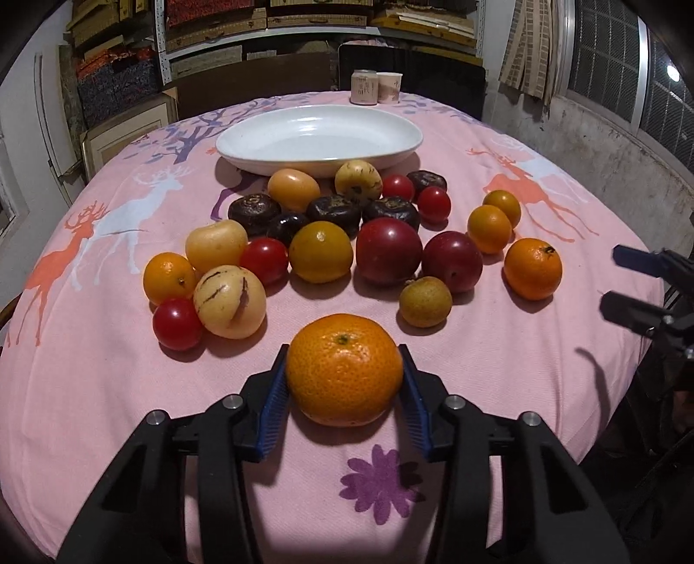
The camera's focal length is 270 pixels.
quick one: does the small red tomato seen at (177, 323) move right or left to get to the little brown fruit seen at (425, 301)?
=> right
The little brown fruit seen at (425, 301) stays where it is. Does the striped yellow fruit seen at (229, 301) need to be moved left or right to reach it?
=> right
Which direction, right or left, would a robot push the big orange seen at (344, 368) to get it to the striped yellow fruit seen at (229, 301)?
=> left
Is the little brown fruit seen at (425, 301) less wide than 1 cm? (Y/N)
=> N
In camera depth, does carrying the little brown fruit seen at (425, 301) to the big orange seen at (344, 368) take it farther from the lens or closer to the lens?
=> closer
